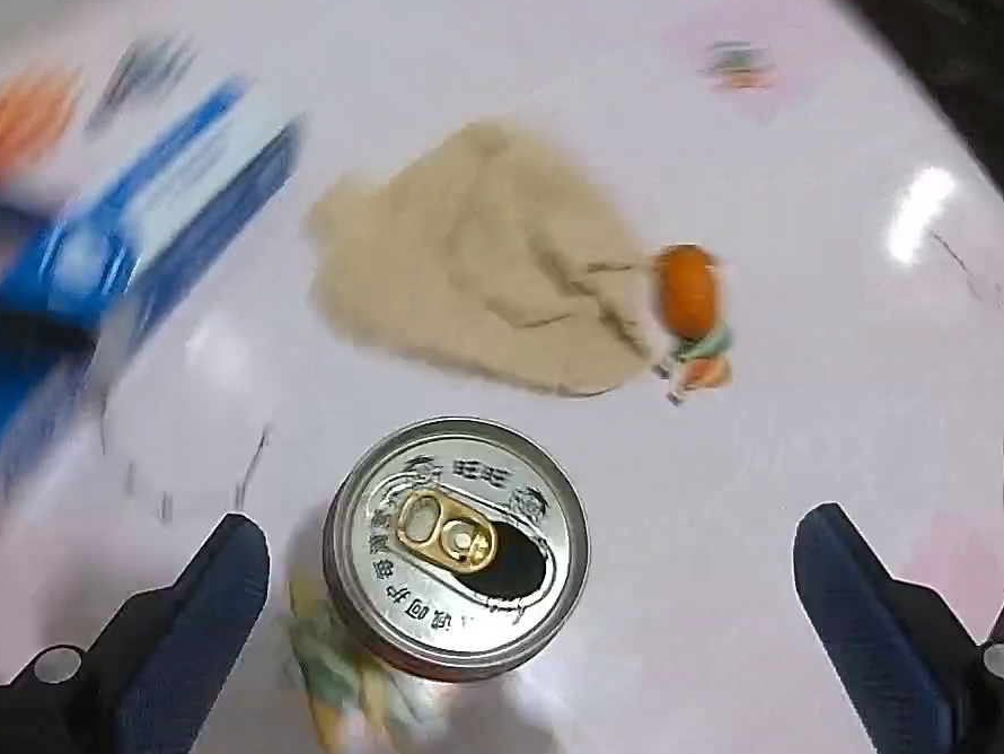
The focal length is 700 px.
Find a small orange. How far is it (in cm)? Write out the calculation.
Location: (687, 268)
Endpoints: (683, 245), (690, 339)
Span in the image = sqrt((690 - 683)^2 + (339 - 245)^2) = 94 px
Physical span: about 4.1 cm
Depth = focal length * physical span / span in the image = 700 * 4.1 / 94 = 30.5 cm
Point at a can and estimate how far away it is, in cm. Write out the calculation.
Location: (455, 543)
Endpoints: (354, 468), (558, 631)
Span in the image = sqrt((558 - 354)^2 + (631 - 468)^2) = 261 px
Physical span: about 5.8 cm
Depth = focal length * physical span / span in the image = 700 * 5.8 / 261 = 15.6 cm
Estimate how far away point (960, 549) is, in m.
0.278
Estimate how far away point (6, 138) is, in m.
0.258
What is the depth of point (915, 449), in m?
0.298
